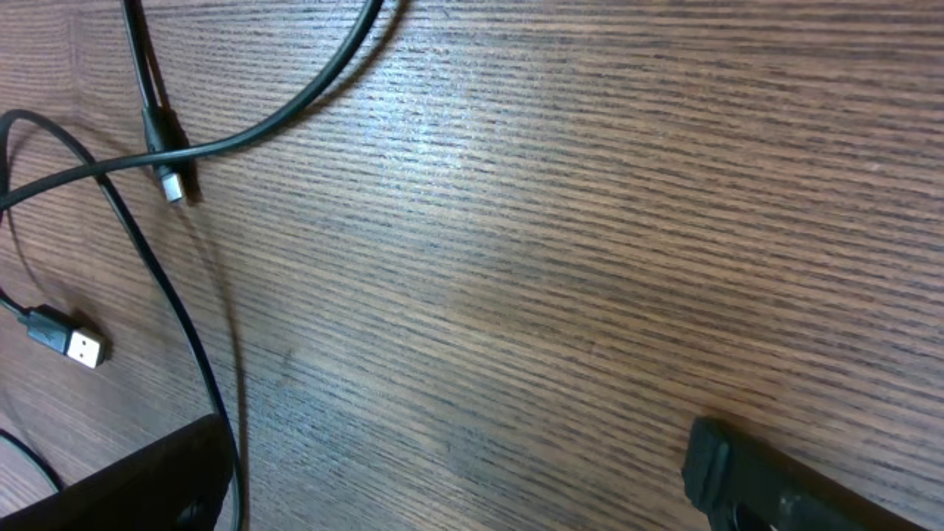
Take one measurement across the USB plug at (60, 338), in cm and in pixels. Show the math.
True span ≈ 1.4 cm
Opposite edges: (54, 350), (71, 319)
Span in the image = √((71 − 54)² + (350 − 319)²) = 35 px
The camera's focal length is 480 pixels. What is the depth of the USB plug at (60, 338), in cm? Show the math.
Distance from the camera = focal length × true span ÷ span in the image = 480 × 1.4 ÷ 35 = 19.2 cm
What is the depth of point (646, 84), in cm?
9.0
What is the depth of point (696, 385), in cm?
9.6
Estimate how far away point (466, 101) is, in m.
0.10
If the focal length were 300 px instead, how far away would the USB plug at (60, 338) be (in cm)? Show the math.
Distance from the camera = focal length × true span ÷ span in the image = 300 × 1.4 ÷ 35 = 12.0 cm
